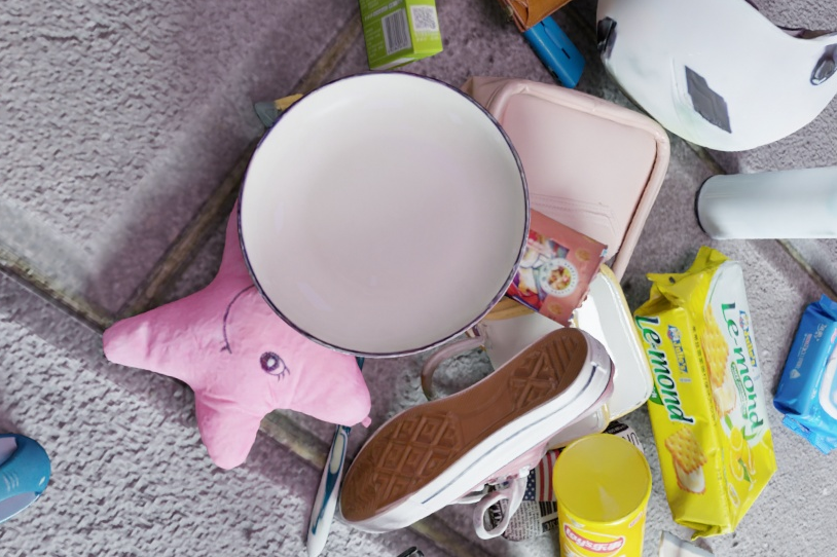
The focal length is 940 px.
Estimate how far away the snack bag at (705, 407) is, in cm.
87.0
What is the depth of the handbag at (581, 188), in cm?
79.9
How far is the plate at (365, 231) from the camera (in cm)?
63.6
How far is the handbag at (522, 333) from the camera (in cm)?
77.2
